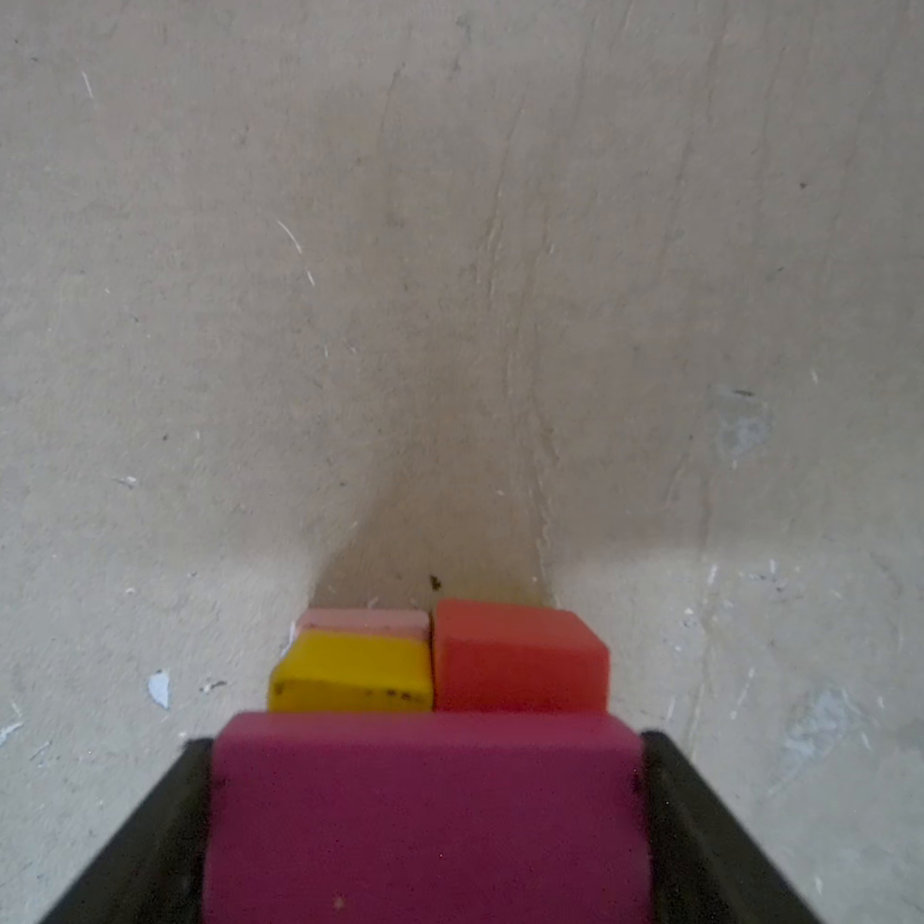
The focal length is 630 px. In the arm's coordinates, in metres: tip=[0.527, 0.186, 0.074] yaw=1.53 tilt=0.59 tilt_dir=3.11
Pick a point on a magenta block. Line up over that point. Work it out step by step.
Magenta block: pixel (427, 850)
Spot straight below the gripper: (413, 776)
Error right in the image ≈ 0.002 m
Error up in the image ≈ -0.007 m
Image right, in the arm's axes = (cos(yaw), sin(yaw)) = (cos(1.53), sin(1.53)) = (0.041, 0.999)
Image up, in the arm's axes = (-sin(yaw), cos(yaw)) = (-0.999, 0.041)
Move = error right × image right + error up × image up = 0.002 × (0.041, 0.999) + (-0.007) × (-0.999, 0.041) = (0.007, 0.002) m
New position = tip + move = (0.527, 0.186) + (0.007, 0.002) = (0.534, 0.188) m
Distance to move = √(0.007² + 0.002²) = 0.007 m
Lined up to begin with (within 0.02 m)? 0.007 < 0.02, so yes
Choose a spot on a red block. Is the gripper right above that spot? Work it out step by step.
Red block: pixel (521, 654)
Spot straight below the gripper: (413, 776)
Error right in the image ≈ 0.018 m
Error up in the image ≈ 0.014 m
Image right, in the arm's axes = (cos(yaw), sin(yaw)) = (cos(1.53), sin(1.53)) = (0.041, 0.999)
Image up, in the arm's axes = (-sin(yaw), cos(yaw)) = (-0.999, 0.041)
Move = error right × image right + error up × image up = 0.018 × (0.041, 0.999) + 0.014 × (-0.999, 0.041) = (-0.013, 0.019) m
New position = tip + move = (0.527, 0.186) + (-0.013, 0.019) = (0.514, 0.205) m
Distance to move = √((-0.013)² + 0.019²) = 0.023 m
Lined up (within 0.02 m)? 0.023 ≥ 0.02, so no
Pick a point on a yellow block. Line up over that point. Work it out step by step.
Yellow block: pixel (350, 670)
Spot straight below the gripper: (413, 776)
Error right in the image ≈ -0.011 m
Error up in the image ≈ 0.010 m
Image right, in the arm's axes = (cos(yaw), sin(yaw)) = (cos(1.53), sin(1.53)) = (0.041, 0.999)
Image up, in the arm's axes = (-sin(yaw), cos(yaw)) = (-0.999, 0.041)
Move = error right × image right + error up × image up = -0.011 × (0.041, 0.999) + 0.010 × (-0.999, 0.041) = (-0.010, -0.011) m
New position = tip + move = (0.527, 0.186) + (-0.010, -0.011) = (0.517, 0.175) m
Distance to move = √((-0.010)² + (-0.011)²) = 0.015 m
Lined up to begin with (within 0.02 m)? 0.015 < 0.02, so yes
